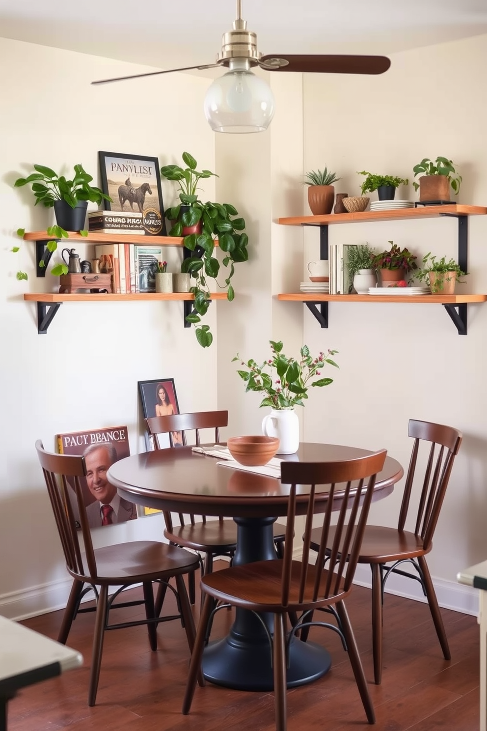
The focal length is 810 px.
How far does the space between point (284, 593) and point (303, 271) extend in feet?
7.02

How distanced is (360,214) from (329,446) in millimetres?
1098

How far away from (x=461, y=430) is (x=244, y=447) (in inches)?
45.1

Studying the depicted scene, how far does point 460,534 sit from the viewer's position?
12.2 ft

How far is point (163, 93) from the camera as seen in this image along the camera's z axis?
4.13 meters

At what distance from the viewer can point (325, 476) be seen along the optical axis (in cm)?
255

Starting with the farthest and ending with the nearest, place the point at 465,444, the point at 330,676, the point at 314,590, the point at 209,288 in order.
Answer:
the point at 209,288
the point at 465,444
the point at 330,676
the point at 314,590

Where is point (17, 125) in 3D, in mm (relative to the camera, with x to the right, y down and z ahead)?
(-996, -1057, 3582)

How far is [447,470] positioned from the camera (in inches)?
125

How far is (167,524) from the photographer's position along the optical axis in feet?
11.6

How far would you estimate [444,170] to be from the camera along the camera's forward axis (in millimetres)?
3564

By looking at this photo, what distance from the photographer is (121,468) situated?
3.17m

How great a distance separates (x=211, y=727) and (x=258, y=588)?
498 millimetres

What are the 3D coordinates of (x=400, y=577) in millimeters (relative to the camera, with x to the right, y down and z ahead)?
(770, 1043, 3992)

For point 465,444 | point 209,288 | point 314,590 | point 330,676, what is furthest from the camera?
point 209,288

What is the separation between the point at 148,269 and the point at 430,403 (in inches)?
59.8

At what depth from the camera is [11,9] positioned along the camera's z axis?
10.4ft

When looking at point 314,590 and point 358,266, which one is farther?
point 358,266

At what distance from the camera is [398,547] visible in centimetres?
319

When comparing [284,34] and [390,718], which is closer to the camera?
[390,718]

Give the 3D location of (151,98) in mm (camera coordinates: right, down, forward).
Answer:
(-462, -1338, 4082)

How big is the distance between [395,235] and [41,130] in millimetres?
1715

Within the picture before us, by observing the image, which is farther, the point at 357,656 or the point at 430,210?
the point at 430,210
